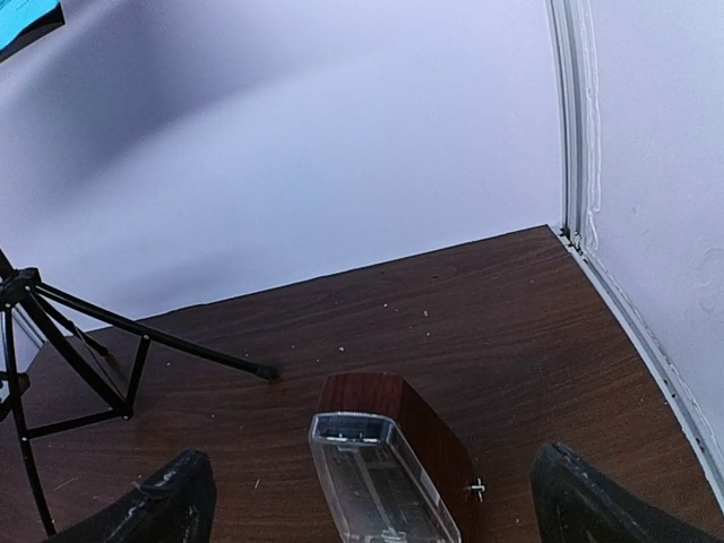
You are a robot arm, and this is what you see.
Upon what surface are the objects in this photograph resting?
A dark wood-look surface.
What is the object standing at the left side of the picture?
It is a black tripod with its legs spread.
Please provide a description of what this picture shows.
The picture shows a reddish-brown metronome with a clear front cover on a dark wood-look surface, with a black tripod to the left and pale walls behind and to the right.
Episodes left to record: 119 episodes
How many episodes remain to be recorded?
There are 119 episodes left to record.
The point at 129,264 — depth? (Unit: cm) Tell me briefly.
About 59.0 cm from the camera.
